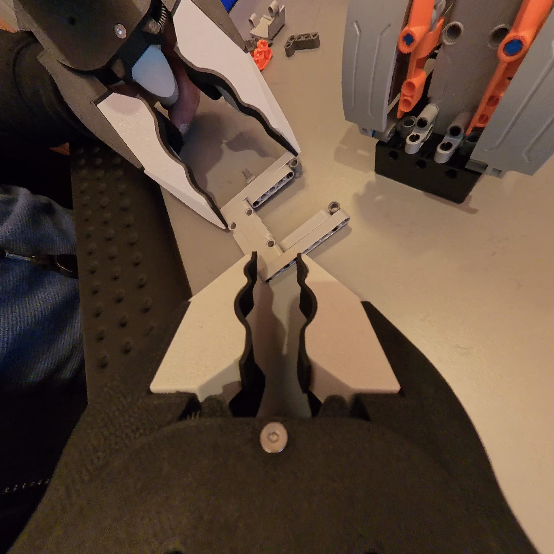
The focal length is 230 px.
z offset the surface at [321, 137] from the surface at [552, 198]:
6.4 cm
the surface at [525, 250] distance from lens:
11.9 cm
Euclidean the surface at [525, 250]–the surface at [354, 272]:
8.3 cm
the surface at [73, 237] compared to the surface at [295, 290], nearer:
The surface at [295, 290]
lens-to-surface at [550, 473] distance:
9.5 cm
spatial distance the surface at [550, 473] to the surface at [73, 237]:
38.8 cm
the surface at [354, 272] depth estimate:
14.7 cm
